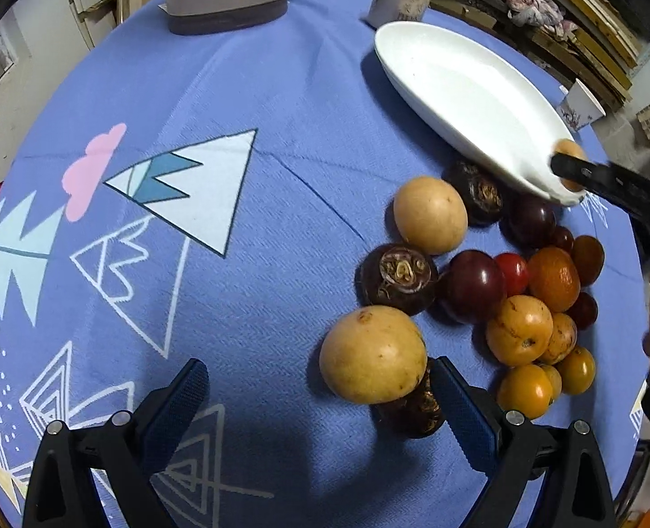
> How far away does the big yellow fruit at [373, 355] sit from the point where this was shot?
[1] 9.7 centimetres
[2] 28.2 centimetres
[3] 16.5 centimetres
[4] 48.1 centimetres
[1]
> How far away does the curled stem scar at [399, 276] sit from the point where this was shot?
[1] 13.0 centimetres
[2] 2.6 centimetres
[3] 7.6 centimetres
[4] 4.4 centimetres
[1]
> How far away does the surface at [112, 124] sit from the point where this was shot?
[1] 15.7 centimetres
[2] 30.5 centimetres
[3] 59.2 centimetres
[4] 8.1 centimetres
[1]
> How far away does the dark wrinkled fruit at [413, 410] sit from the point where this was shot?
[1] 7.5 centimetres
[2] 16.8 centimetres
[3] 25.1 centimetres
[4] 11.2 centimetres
[4]
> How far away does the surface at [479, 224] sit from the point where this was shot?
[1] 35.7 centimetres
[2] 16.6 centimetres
[2]
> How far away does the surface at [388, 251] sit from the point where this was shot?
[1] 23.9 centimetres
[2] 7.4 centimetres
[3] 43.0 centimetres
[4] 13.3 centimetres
[4]
